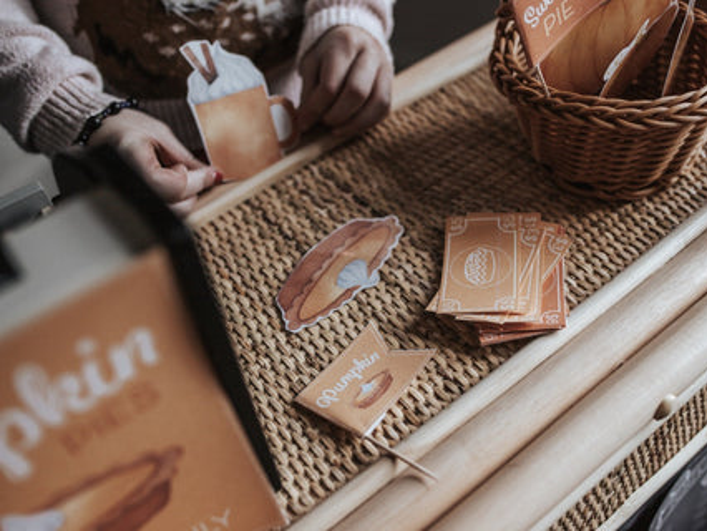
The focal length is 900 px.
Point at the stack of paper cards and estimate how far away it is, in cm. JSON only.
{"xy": [503, 276], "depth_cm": 69.0}
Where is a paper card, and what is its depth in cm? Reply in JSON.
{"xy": [236, 112], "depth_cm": 79.9}
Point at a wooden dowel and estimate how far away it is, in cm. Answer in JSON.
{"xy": [400, 457], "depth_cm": 61.2}
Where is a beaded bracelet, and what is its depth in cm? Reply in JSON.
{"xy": [102, 116], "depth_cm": 81.2}
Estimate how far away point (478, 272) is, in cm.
69.7
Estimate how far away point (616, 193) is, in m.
0.752
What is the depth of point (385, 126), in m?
0.863
